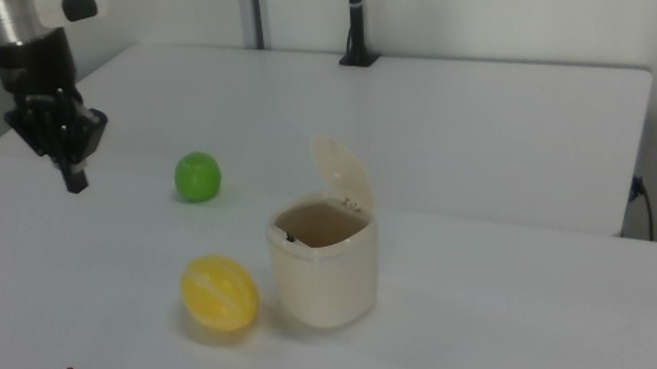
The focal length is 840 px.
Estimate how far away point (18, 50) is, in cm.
79.7
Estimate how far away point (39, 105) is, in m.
0.849
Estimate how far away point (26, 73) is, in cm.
80.0
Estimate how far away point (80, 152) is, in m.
0.853
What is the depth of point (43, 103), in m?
0.844
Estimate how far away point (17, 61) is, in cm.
79.4
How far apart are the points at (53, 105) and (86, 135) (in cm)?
4.6
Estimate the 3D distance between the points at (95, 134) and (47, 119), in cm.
5.0
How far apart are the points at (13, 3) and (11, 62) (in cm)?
6.0
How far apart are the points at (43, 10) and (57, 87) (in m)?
0.077
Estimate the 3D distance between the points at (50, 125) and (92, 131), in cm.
4.8
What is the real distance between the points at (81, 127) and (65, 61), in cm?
6.6
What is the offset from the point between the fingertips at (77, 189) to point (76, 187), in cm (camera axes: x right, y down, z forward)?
0.1, -0.1, -1.2
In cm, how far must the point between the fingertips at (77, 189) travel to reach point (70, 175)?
2.6
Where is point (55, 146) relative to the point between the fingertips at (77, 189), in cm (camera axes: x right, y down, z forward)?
-1.7, -4.3, -3.3
